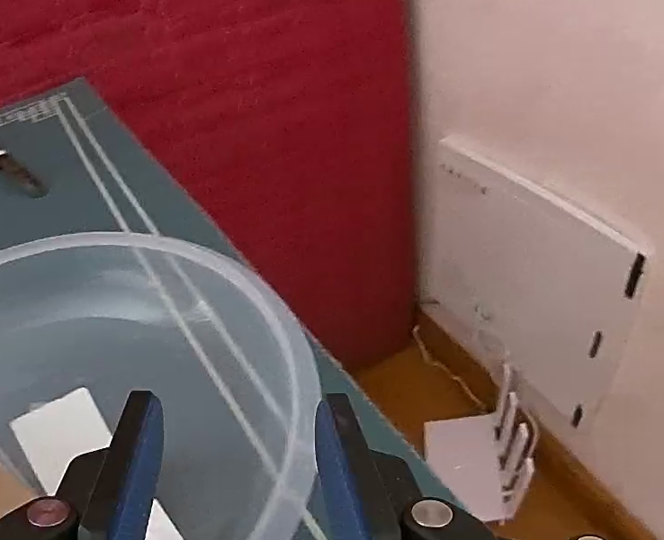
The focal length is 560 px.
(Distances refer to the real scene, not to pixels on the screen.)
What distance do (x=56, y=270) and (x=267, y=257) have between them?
0.618 m

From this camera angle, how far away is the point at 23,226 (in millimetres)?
339

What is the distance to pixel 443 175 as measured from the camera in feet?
2.995

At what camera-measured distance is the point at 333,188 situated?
0.884 metres

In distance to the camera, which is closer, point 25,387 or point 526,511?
point 25,387

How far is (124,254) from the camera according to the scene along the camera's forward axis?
0.259 metres

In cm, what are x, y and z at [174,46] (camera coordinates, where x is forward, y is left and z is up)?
(63.3, 18.9, 28.0)

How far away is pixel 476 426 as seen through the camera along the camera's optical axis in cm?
100.9

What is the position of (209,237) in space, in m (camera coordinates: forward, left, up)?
(0.316, 0.071, 0.019)

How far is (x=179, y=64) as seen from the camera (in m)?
0.649

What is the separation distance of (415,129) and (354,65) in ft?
0.612

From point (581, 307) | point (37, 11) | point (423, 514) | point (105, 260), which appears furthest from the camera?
point (581, 307)

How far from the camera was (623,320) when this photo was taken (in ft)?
2.233

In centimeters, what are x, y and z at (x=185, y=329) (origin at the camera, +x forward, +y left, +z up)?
(25.3, 6.8, -2.8)

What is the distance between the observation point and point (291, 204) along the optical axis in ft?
2.795

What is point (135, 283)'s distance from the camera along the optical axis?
262mm

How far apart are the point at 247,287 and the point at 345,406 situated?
4.93 inches

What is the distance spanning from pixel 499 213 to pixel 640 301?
26.6 cm

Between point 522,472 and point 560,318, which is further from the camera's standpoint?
point 522,472

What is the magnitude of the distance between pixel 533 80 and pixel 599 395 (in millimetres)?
460

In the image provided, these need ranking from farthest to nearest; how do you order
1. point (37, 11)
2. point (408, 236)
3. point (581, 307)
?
point (408, 236), point (581, 307), point (37, 11)

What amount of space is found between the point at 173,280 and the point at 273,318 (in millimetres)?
69

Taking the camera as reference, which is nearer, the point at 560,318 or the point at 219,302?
the point at 219,302
